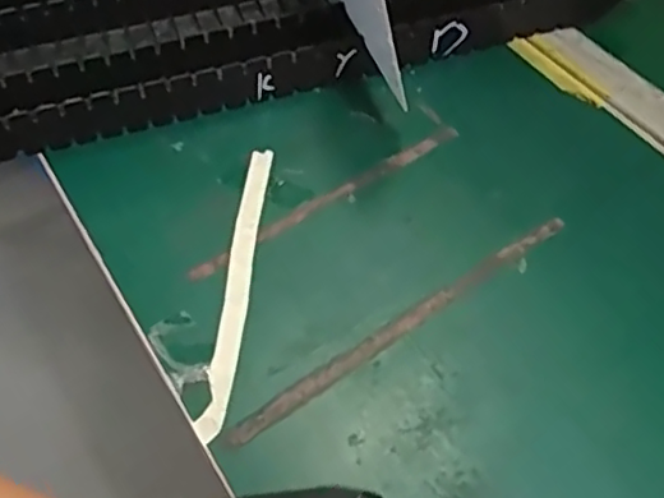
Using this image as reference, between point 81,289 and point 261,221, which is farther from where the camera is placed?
point 81,289

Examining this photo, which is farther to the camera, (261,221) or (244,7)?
(244,7)

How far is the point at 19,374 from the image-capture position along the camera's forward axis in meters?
1.341

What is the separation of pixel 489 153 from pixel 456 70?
7.4 cm

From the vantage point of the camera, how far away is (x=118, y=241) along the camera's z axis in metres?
0.402

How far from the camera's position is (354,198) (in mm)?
427

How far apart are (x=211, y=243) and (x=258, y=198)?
3.9cm

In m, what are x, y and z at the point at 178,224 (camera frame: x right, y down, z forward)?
(-0.082, -0.014, 0.411)

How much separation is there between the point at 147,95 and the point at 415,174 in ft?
0.533

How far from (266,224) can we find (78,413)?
3.466ft

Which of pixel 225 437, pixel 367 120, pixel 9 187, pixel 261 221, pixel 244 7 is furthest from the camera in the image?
pixel 9 187

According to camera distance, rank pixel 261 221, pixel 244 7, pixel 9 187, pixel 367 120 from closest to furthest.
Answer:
pixel 261 221, pixel 367 120, pixel 244 7, pixel 9 187

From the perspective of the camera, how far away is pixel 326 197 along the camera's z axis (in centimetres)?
42.5

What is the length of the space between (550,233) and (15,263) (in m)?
1.086

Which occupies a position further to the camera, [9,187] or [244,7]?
[9,187]

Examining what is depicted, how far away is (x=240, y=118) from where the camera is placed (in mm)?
467

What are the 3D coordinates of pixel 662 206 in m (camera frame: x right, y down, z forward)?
(0.181, -0.024, 0.423)

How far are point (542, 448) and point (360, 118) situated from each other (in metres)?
0.217

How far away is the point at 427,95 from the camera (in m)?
0.474

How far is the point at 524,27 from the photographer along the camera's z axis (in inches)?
19.37

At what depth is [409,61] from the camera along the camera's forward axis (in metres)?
0.484

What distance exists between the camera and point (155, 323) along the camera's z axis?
37.5 centimetres

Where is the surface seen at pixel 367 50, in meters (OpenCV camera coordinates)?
(0.022, -0.122, 0.465)
